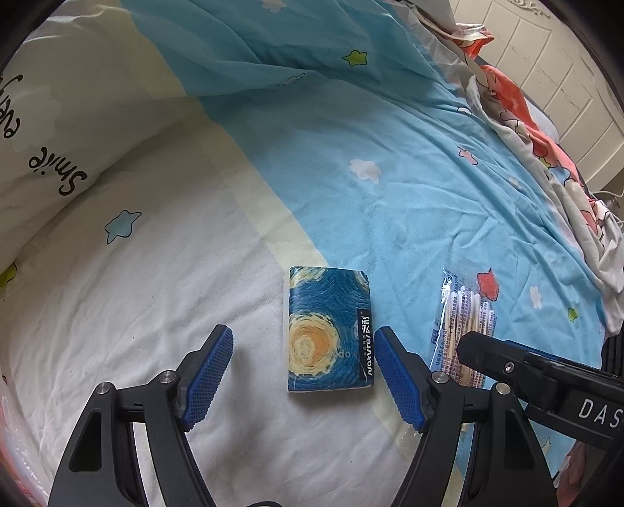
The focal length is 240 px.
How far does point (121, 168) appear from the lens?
0.160 metres

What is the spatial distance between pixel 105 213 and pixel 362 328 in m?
0.207

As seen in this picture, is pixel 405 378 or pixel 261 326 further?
pixel 261 326

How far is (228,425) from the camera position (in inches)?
4.16

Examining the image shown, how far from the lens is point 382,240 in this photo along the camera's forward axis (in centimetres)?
15.7

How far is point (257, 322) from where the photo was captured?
130 millimetres

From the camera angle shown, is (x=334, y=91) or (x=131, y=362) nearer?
(x=131, y=362)

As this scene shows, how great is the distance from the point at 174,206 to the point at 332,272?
121 mm

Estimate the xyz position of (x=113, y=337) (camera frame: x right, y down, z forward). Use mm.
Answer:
(-121, 45, 113)

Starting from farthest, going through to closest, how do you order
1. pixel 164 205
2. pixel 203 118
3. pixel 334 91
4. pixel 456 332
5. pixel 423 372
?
pixel 334 91 > pixel 203 118 > pixel 164 205 > pixel 456 332 > pixel 423 372

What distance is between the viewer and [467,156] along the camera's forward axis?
0.205m

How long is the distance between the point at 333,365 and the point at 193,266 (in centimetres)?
9.9

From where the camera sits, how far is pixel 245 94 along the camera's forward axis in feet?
0.623

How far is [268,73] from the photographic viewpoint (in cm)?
16.8

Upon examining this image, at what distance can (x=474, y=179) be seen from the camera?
0.644 ft

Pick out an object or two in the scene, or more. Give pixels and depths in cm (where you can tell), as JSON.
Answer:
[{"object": "pillow", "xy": [46, 148]}, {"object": "bedsheet", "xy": [155, 273], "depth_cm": 13.3}, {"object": "tissue pack", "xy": [330, 327], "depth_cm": 11.2}, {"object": "bunched-up quilt", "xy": [546, 164]}]

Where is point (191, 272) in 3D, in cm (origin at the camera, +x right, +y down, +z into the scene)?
(-6.8, 0.3, 13.6)

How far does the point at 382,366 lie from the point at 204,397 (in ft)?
0.264
